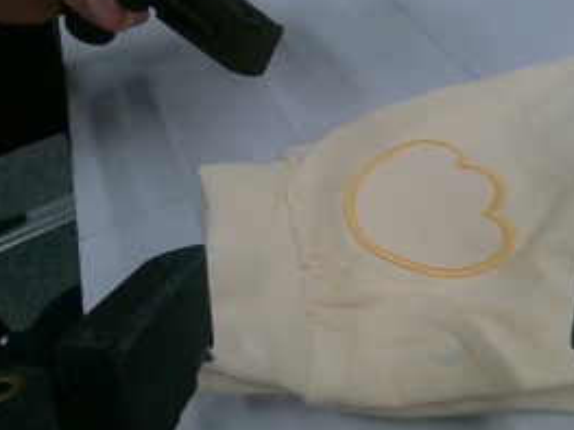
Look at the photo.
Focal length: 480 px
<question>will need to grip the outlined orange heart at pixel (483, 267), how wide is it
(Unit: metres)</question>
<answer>Around 0.055 metres, I'd say.</answer>
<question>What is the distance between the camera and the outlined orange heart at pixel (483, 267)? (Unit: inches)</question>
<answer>I'd estimate 6.1 inches.</answer>
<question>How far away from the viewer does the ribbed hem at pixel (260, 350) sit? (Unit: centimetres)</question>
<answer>About 13.6 centimetres from the camera.</answer>
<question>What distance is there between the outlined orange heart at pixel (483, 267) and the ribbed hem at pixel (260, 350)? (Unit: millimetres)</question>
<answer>Close to 75 millimetres.</answer>
